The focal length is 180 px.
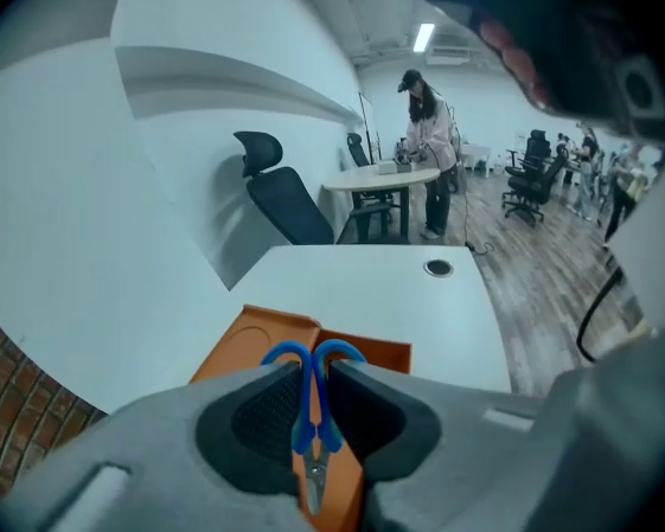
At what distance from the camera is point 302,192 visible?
2.993 ft

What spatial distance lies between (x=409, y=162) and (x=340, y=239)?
40.12 inches

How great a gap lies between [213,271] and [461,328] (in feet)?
1.811

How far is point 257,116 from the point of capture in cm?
75.4

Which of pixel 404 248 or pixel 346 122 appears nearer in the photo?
pixel 404 248

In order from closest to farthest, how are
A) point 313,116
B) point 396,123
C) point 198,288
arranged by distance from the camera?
point 198,288, point 313,116, point 396,123

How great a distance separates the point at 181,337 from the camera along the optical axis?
315 mm

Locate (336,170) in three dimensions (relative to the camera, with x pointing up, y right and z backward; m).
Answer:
(1.116, 0.054, -1.958)

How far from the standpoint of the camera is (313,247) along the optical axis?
0.560 metres

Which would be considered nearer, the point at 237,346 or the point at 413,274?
the point at 237,346

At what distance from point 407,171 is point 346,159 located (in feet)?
4.643

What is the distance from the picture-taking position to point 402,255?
17.10 inches

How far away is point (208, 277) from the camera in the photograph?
1.287 ft

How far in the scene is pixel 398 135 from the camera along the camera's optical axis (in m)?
3.768

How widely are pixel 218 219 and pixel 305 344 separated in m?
0.640

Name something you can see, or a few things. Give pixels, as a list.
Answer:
- blue-handled steel scissors (315, 474)

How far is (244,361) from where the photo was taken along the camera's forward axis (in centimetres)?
19.9

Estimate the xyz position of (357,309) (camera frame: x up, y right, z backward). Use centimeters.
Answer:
(-8.3, 4.8, -33.2)
